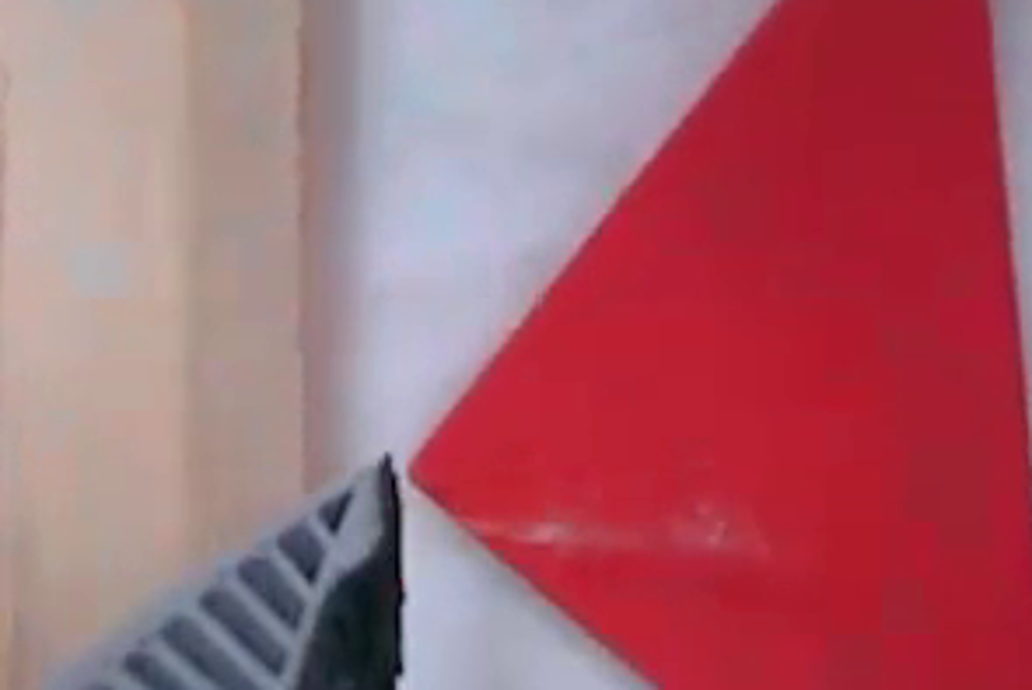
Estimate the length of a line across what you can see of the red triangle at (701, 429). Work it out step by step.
Physical size ≈ 4.8 cm
Edges: (419, 457), (1025, 399)
Size in pixels = √((1025 - 419)² + (457 - 399)²) = 609 px
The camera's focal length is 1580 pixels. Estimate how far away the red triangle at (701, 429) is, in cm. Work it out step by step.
Depth = focal length × physical size / size in pixels = 1580 × 4.8 / 609 = 12.5 cm
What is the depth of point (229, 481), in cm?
13.7
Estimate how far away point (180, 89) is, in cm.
13.5
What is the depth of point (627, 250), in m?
0.12
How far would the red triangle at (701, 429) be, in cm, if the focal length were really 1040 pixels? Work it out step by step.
Depth = focal length × physical size / size in pixels = 1040 × 4.8 / 609 = 8.2 cm
